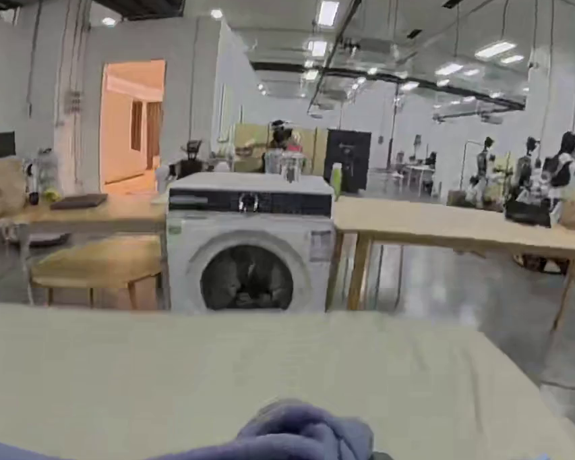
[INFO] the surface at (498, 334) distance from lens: 210.0 cm
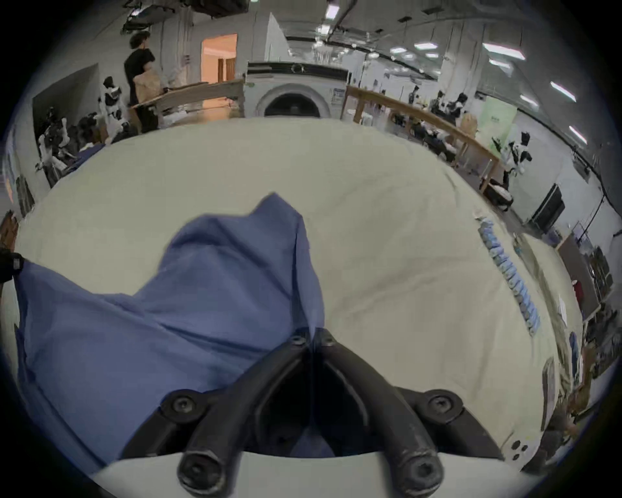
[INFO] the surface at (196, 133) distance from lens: 43.3 cm
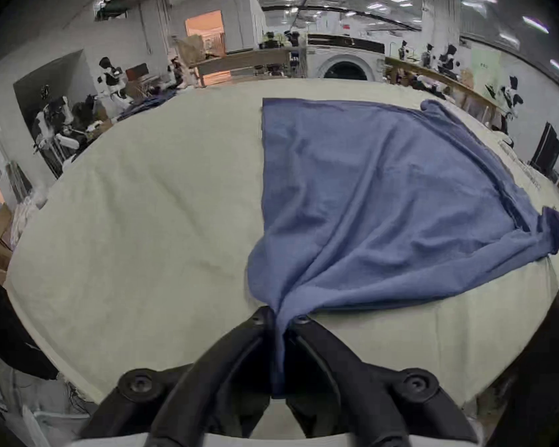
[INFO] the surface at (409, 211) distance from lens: 18.0 cm
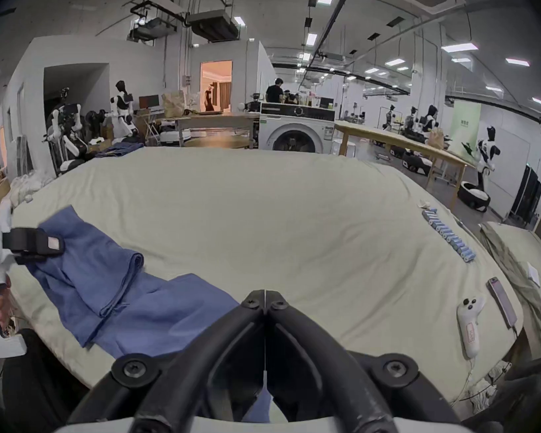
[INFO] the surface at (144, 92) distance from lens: 385.8 cm
